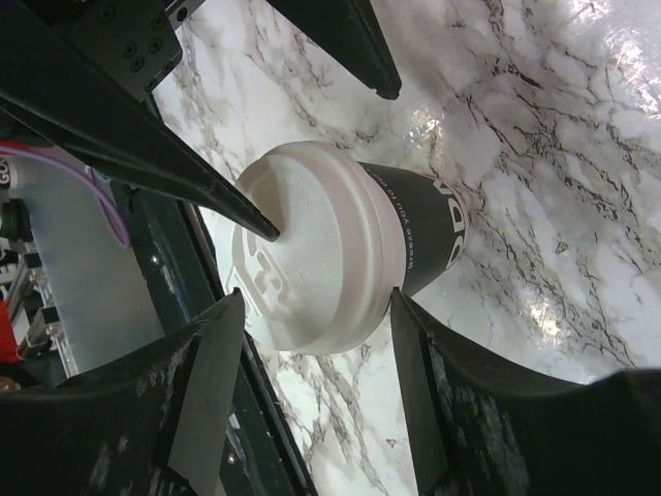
Please report the distance between the lens and the white lid at x=315, y=286. In inches, please.
5.9 inches
Is the white lid at x=315, y=286 small enough across to fit a 2 inches opening? (yes/no)
no
